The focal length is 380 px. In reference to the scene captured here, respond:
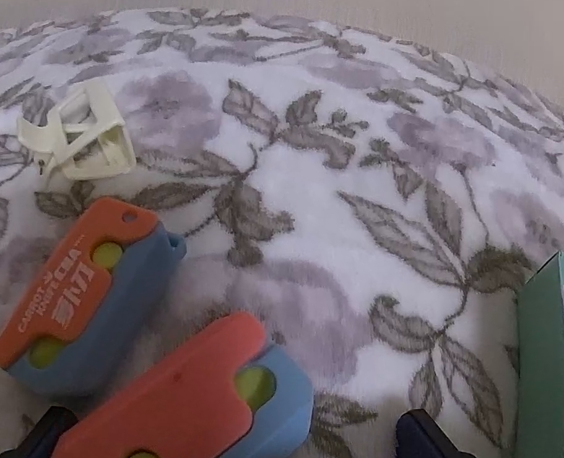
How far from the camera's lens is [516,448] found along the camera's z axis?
0.325 ft

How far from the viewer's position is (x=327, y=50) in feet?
0.854

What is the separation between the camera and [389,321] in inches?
5.04

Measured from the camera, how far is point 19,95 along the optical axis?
8.34 inches

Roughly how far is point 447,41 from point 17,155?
0.353 metres

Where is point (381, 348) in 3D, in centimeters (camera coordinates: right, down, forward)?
(3.4, 3.9, 12.1)

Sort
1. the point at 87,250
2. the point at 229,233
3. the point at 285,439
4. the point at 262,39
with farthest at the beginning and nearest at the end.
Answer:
the point at 262,39
the point at 229,233
the point at 87,250
the point at 285,439

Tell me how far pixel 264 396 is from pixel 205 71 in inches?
7.78

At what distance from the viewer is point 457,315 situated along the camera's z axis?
132 millimetres

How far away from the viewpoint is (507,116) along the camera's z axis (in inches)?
9.63

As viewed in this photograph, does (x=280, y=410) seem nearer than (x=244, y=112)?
Yes

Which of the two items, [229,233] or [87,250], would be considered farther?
[229,233]

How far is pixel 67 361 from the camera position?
9.0 cm

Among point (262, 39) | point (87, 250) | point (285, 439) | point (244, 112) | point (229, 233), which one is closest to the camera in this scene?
point (285, 439)

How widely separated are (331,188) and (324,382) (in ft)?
0.278

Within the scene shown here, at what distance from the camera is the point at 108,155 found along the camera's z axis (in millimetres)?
162

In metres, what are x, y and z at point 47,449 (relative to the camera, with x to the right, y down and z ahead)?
(-0.061, 0.056, 0.073)

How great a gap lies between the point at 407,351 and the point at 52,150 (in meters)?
0.162

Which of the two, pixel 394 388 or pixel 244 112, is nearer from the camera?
pixel 394 388

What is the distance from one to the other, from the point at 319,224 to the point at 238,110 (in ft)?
0.276

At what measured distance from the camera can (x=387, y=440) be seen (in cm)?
10.1

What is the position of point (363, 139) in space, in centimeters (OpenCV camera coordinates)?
(4.2, -4.7, 19.1)

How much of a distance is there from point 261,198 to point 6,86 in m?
0.233
